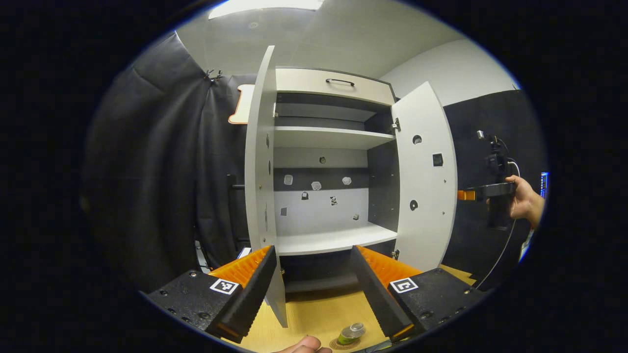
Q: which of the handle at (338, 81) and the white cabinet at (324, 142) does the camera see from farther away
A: The white cabinet.
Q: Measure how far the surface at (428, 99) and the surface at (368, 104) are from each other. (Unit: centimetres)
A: 25.8 cm.
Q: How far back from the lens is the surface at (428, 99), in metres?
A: 0.332 m.
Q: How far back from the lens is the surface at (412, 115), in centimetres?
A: 41.8 cm.
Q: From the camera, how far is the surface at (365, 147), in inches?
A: 28.0 in.
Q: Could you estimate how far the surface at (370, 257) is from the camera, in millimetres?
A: 115 mm.
